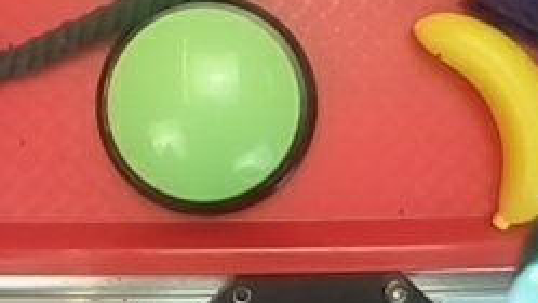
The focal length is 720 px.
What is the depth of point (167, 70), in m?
0.257
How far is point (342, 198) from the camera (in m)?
0.288
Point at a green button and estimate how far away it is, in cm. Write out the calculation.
Pixel: (210, 87)
Opposite edges: (102, 106), (312, 106)
Size in pixels = 312 - 102 = 210 px
Actual size: about 7.6 cm
Depth = focal length * actual size / size in pixels = 720 * 7.6 / 210 = 26.1 cm
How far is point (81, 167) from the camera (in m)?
0.286
